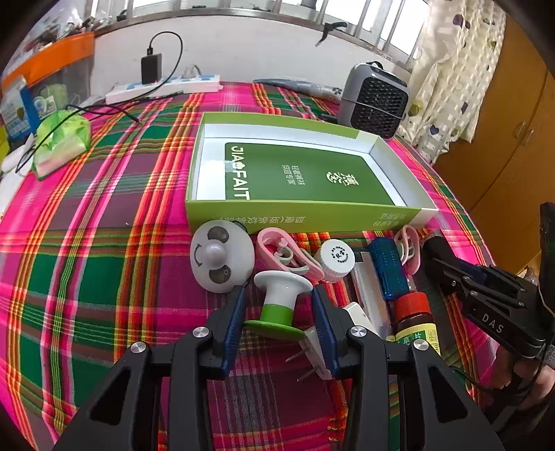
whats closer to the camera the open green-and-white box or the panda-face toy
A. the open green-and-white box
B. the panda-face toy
B. the panda-face toy

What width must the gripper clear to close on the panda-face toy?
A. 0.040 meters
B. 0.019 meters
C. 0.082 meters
A. 0.040 meters

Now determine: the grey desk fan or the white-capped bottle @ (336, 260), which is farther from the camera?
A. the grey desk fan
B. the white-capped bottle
A. the grey desk fan

